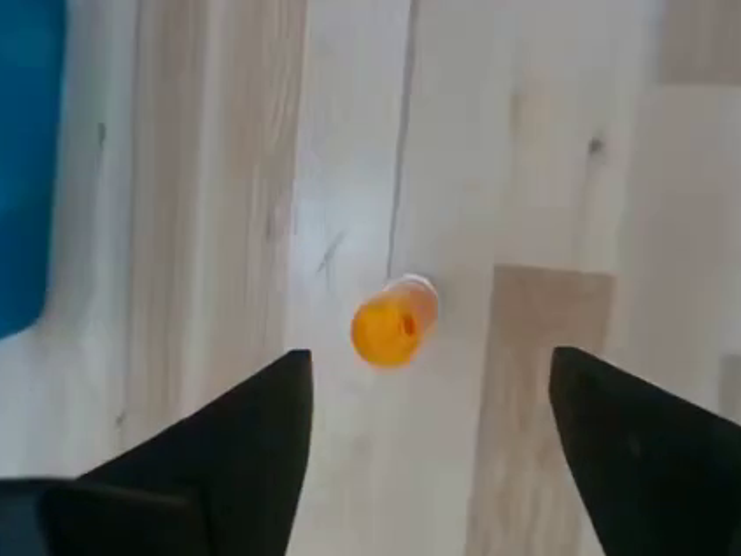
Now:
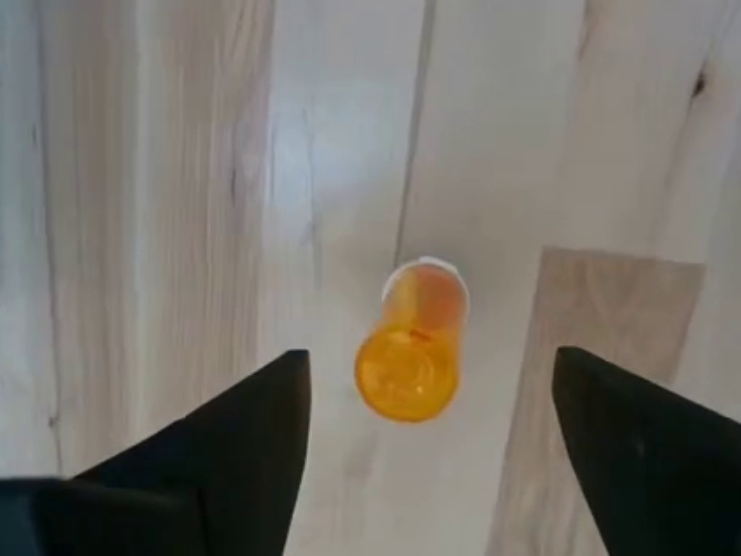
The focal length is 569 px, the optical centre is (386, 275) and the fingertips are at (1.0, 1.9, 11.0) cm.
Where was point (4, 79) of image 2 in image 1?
[106, 159]
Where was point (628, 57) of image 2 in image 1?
[544, 129]
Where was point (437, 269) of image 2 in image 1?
[416, 283]
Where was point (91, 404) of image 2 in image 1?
[152, 406]
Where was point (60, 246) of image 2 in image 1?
[137, 280]
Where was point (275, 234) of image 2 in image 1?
[298, 267]
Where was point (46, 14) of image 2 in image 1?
[140, 113]
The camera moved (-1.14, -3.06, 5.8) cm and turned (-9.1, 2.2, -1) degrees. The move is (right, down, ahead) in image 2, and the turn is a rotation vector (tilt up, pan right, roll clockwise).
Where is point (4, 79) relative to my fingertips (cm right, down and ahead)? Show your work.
Match in image 1: (106, 159)
Lens distortion: small
Without the rotation = (106, 159) rotated by (9.1, -2.2, 1) degrees = (67, 52)
Parallax in x = 67 - 4 = 63 px
Pixels from centre = 67 - 386 = -319 px
Depth = (focal length * move right - pixels from centre * move ahead) / parallax = (569 * (-1.14) - (-319) * 5.8) / 63 = (-648.66 - (-1850.2)) / 63 = 1201.54 / 63 = 19.1 cm
Right of the camera ~ -13.0 cm
Down from the camera ~ -6.6 cm
From the fingertips = (right, down, depth) - fingertips = (-13.0, -6.6, 19.1) - (1.0, 1.9, 11.0) = (-14.0, -8.5, 8.1) cm
Between the fingers? no
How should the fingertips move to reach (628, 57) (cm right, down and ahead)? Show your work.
Match in image 1: (544, 129)
Lens distortion: small
Without the rotation = (544, 129) rotated by (9.1, -2.2, 1) degrees = (532, 33)
Parallax in x = 532 - 628 = -96 px
Pixels from centre = 532 - 386 = 146 px
Depth = (focal length * move right - pixels from centre * move ahead) / parallax = (569 * (-1.14) - 146 * 5.8) / (-96) = (-648.66 - 846.8) / (-96) = -1495.46 / (-96) = 15.6 cm
Right of the camera = (x - centre x) * depth / focal length = (628 - 386) * 15.6 / 569 = 6.6 cm
Down from the camera = (y - centre y) * depth / focal length = (57 - 275) * 15.6 / 569 = -6.0 cm
From the fingertips = (right, down, depth) - fingertips = (6.6, -6.0, 15.6) - (1.0, 1.9, 11.0) = (5.6, -7.9, 4.6) cm
Between the fingers? no
